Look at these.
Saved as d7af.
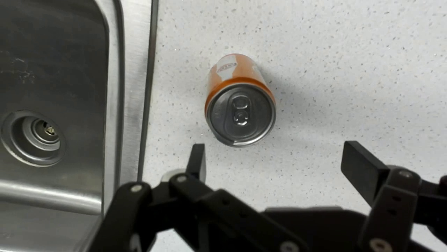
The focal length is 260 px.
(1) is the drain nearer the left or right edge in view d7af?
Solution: Left.
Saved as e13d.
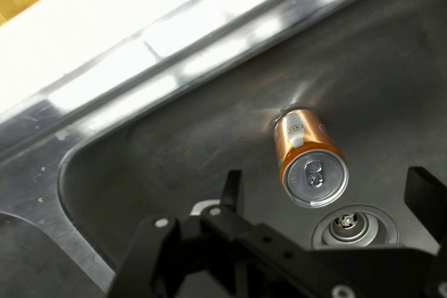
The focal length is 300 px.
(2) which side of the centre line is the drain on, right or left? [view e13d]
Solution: Right.
